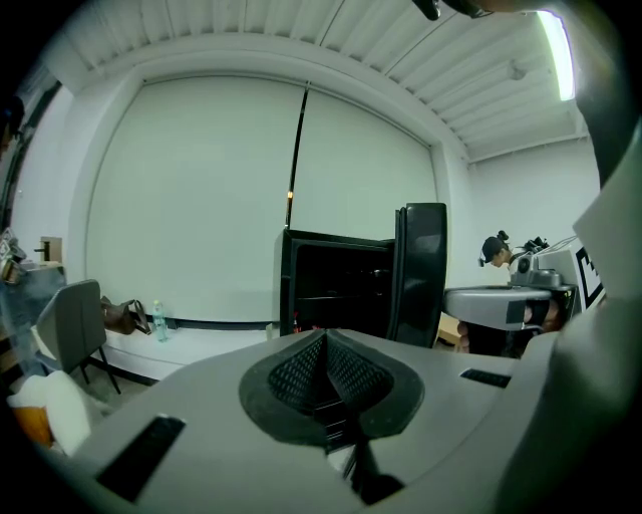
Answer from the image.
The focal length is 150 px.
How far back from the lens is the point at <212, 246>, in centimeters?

83.0 centimeters

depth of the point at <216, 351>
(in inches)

27.1 inches

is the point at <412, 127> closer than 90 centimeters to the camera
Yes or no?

no

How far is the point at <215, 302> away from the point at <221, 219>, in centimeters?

53.9 centimeters

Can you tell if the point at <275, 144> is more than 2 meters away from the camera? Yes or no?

no

